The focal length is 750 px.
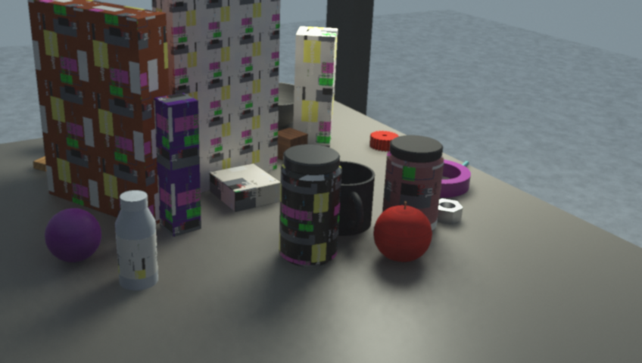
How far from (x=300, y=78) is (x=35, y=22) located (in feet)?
1.479

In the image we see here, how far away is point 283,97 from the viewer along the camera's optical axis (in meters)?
1.499

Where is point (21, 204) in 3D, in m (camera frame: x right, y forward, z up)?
(-0.430, 1.074, -0.033)

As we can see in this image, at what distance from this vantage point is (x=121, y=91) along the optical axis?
37.87 inches

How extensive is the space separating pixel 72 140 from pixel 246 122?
0.853ft

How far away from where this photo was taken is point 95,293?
0.865 meters

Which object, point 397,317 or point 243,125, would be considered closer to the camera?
point 397,317

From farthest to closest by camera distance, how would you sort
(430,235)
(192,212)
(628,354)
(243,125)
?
(243,125) > (192,212) > (430,235) > (628,354)

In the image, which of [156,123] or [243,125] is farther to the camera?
[243,125]

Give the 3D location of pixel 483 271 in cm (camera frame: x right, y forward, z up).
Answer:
(20.7, 95.2, -11.4)

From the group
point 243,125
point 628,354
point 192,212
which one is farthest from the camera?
point 243,125

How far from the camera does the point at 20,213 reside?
3.436 feet

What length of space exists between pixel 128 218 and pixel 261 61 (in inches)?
15.36

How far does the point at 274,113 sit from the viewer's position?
3.907 feet

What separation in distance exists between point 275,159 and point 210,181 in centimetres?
13.6

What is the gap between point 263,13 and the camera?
1.112m

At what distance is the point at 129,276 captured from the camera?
34.21 inches

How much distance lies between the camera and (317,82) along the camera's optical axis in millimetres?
1289

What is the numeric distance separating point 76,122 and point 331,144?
485 millimetres

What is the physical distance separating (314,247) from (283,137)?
0.369 meters

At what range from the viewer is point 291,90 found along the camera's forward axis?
1.492 meters

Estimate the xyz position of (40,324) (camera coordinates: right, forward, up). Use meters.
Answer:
(-0.302, 0.805, -0.154)

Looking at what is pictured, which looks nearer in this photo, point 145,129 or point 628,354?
point 628,354
